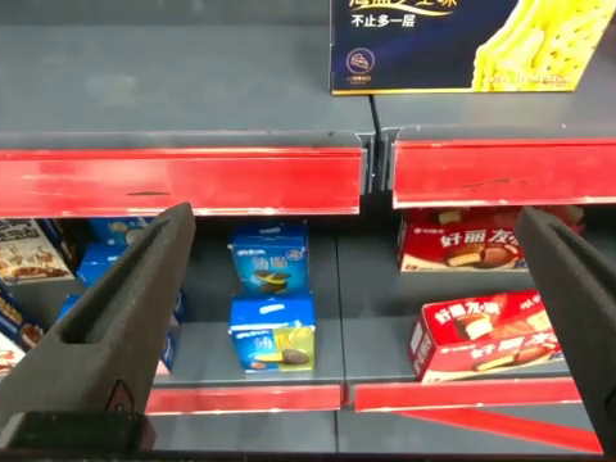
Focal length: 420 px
distance from camera to the point at [490, 238] (centimetres): 61.0
more remote of the point at [243, 63] and the point at [250, 336]: point at [250, 336]
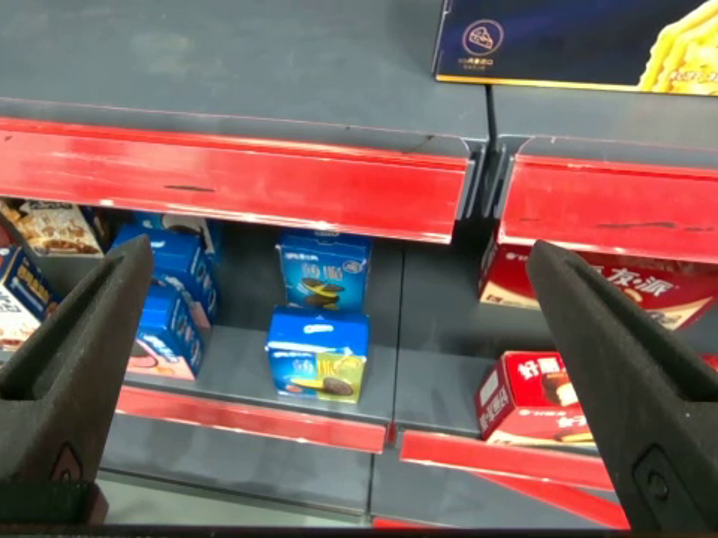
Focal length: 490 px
distance from camera to the point at [657, 452] (centimetres): 8.4
more remote of the point at [210, 123] and the point at [436, 298]: point at [436, 298]
